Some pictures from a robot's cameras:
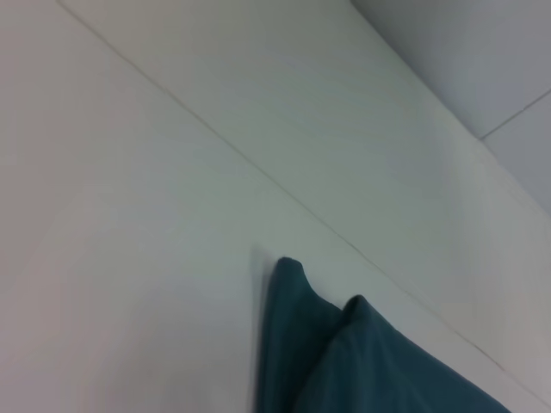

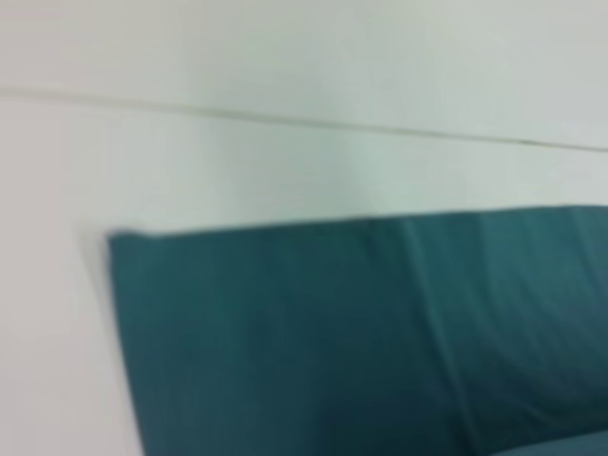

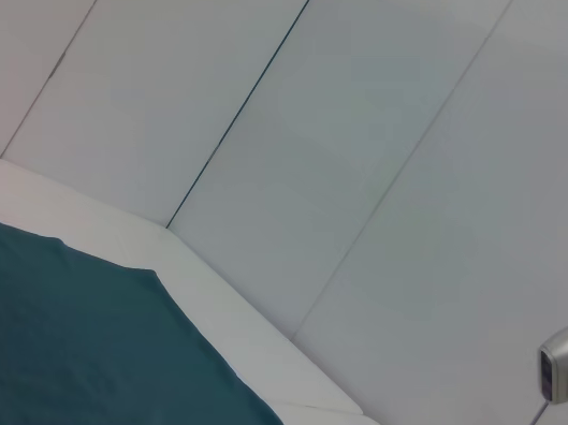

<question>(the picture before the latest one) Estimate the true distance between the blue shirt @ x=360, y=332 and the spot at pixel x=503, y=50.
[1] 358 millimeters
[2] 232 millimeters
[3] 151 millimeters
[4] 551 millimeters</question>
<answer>1</answer>
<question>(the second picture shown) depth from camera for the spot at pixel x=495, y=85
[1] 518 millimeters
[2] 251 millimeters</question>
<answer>1</answer>
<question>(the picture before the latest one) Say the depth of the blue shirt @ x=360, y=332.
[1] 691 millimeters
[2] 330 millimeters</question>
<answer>2</answer>
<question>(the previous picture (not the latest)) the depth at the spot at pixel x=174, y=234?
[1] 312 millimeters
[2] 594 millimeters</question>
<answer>1</answer>
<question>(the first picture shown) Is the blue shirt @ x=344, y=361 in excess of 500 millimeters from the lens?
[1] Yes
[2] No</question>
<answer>2</answer>
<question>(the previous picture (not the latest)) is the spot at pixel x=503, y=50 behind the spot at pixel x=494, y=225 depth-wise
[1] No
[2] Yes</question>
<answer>2</answer>
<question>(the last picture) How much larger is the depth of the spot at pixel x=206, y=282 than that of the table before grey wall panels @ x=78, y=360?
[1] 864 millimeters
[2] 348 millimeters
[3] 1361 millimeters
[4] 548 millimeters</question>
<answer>4</answer>
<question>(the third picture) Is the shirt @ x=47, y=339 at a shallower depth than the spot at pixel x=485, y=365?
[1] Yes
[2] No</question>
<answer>1</answer>
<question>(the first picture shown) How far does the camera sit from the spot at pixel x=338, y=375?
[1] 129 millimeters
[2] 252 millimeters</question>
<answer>2</answer>
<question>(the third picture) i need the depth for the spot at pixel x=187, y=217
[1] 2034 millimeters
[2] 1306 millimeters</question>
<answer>2</answer>
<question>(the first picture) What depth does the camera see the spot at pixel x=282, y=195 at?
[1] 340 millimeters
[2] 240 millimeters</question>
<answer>1</answer>
